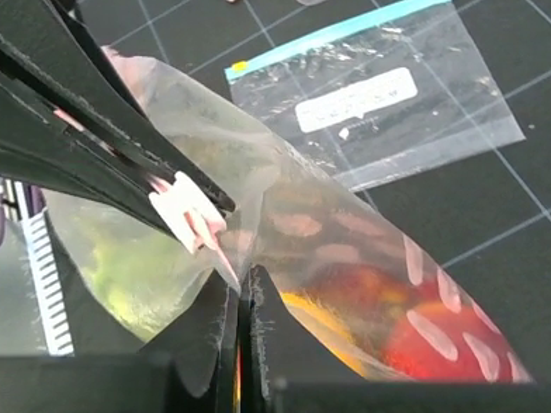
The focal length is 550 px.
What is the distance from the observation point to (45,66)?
0.361 feet

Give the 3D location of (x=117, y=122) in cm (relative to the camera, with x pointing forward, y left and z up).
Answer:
(11.9, 3.5, 1.8)

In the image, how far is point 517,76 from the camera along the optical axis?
0.48 metres

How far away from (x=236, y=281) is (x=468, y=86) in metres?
0.43

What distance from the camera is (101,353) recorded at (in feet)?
1.57

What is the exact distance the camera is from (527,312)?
400mm

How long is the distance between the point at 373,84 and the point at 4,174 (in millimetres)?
412

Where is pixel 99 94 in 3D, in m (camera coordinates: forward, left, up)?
(0.116, 0.038, 0.024)

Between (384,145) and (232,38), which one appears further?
(232,38)

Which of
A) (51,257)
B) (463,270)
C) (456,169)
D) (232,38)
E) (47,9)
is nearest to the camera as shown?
(47,9)

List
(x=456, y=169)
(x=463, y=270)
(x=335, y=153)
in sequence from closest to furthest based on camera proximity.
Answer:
(x=463, y=270) < (x=456, y=169) < (x=335, y=153)

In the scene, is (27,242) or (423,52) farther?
(27,242)

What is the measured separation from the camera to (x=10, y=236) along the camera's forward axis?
564 mm

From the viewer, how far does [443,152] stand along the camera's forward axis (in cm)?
46.8

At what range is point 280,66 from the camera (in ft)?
1.81

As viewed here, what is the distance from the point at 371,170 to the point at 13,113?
1.294ft

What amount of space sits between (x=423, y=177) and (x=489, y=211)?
0.193 ft

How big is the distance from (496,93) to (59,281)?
434 mm

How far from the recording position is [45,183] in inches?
5.86

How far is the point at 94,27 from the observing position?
0.66 m

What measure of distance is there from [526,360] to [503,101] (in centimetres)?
21.3

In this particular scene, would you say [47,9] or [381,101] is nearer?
[47,9]

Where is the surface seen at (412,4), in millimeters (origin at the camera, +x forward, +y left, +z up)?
(536, -132, 195)
